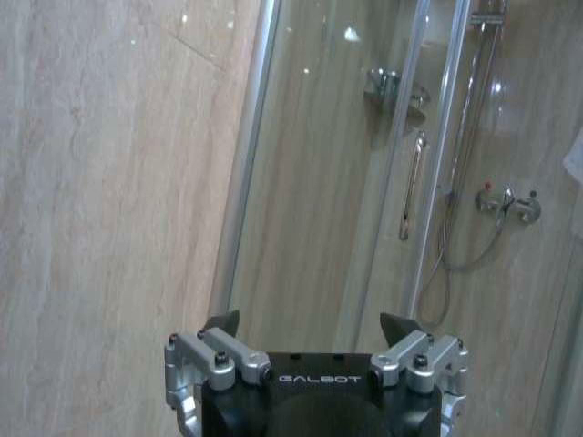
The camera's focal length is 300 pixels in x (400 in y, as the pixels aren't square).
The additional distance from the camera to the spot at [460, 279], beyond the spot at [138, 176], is 0.58 metres.
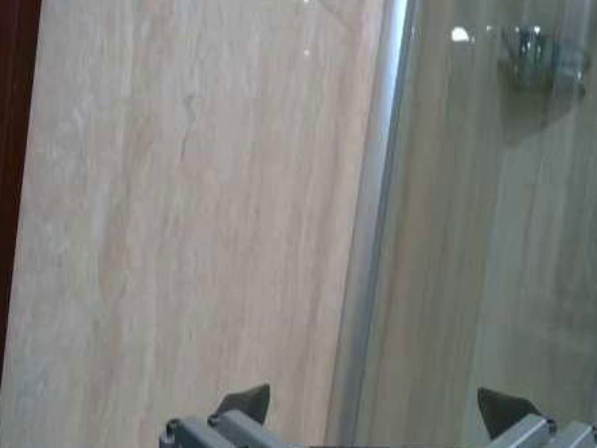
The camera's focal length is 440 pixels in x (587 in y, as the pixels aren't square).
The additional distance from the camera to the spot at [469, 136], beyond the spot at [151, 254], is 0.19 metres.
